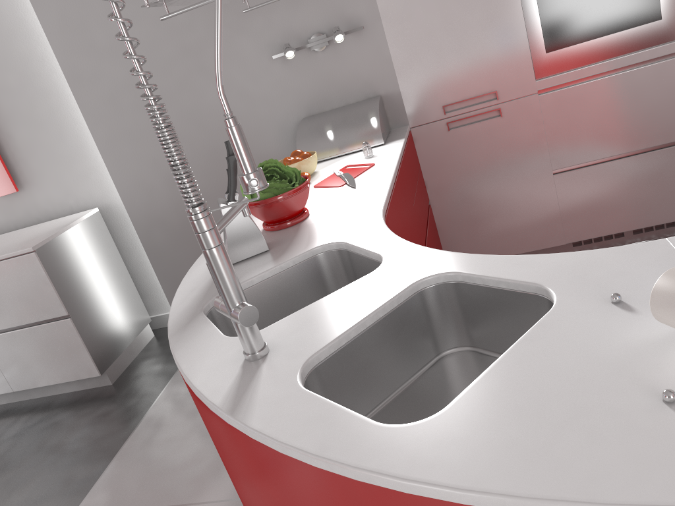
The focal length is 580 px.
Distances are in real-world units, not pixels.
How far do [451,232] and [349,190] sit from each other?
3.66 ft

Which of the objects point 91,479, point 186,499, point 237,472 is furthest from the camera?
point 91,479

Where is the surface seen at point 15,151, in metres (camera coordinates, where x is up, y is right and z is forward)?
(0.61, -1.93, 3.50)

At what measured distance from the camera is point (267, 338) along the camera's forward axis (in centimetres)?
117

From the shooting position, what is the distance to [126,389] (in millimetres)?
3167

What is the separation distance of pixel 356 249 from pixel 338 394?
50 centimetres

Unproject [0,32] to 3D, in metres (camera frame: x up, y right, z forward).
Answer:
(1.21, -1.86, 3.22)

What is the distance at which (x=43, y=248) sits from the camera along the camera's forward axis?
9.85 ft

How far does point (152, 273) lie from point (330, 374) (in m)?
2.85

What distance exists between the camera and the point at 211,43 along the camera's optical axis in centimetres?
284

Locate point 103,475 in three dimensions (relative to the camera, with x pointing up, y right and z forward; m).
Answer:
(-0.95, -0.99, 2.49)

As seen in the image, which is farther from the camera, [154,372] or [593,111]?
[154,372]

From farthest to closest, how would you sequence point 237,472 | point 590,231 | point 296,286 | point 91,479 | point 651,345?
point 590,231
point 91,479
point 296,286
point 237,472
point 651,345

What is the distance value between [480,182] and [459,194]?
12 centimetres

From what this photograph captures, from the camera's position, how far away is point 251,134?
2983 mm

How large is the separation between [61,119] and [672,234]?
3.34 m

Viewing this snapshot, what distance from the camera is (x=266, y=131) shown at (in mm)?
2964

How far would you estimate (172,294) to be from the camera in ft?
11.4

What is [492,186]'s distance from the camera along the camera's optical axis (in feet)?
9.44

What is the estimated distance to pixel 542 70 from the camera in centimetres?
263

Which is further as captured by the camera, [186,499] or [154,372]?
[154,372]

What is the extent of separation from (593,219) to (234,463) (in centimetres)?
235

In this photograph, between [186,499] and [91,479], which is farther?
[91,479]
